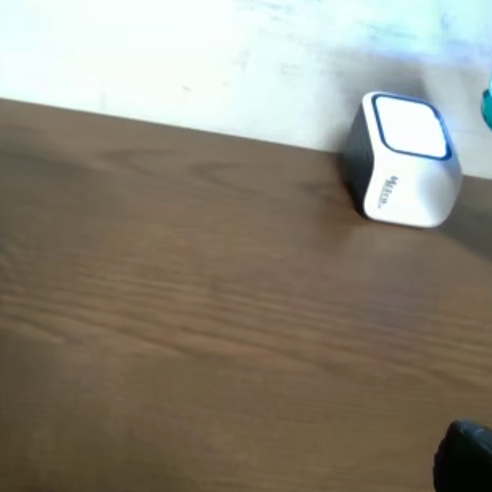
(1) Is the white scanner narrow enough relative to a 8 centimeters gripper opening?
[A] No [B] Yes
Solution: A
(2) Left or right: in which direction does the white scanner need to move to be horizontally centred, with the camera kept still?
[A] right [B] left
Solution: B
